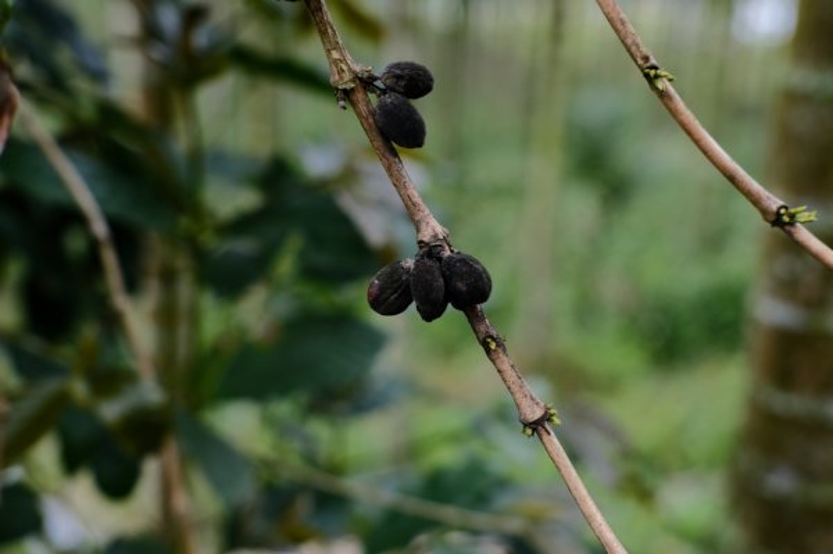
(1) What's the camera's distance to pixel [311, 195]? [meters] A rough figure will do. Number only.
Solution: 0.58
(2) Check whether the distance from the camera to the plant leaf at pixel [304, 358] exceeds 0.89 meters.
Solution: No.
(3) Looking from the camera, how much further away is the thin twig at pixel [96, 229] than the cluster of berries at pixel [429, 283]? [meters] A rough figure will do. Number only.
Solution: 0.15
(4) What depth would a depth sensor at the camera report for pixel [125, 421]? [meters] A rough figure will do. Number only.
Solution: 0.48
